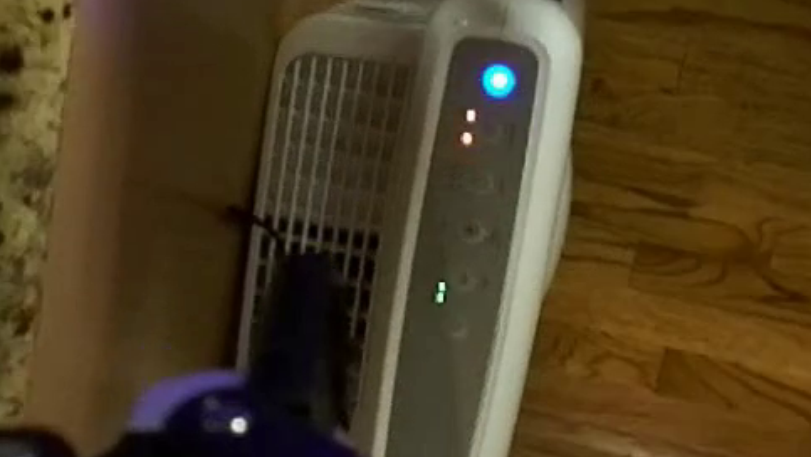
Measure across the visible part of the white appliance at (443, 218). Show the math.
Actual size ≈ 24.5 cm
Edges: (256, 188), (562, 238)
Size in the image = √((562 − 256)² + (238 − 188)²) = 310 px
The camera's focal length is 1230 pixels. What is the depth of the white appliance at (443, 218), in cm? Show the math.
Distance = focal length × actual size ÷ size in the image = 1230 × 24.5 ÷ 310 = 97.2 cm
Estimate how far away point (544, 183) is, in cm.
89.5
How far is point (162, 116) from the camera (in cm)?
76.1
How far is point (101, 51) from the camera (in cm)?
65.0
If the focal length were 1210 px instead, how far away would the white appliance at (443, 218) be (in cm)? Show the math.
Distance = focal length × actual size ÷ size in the image = 1210 × 24.5 ÷ 310 = 95.6 cm
